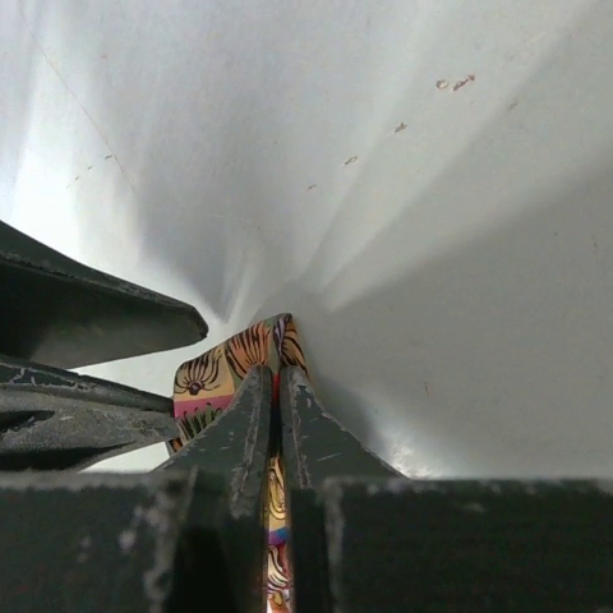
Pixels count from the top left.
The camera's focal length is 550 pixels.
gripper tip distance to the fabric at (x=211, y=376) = 2.0 cm
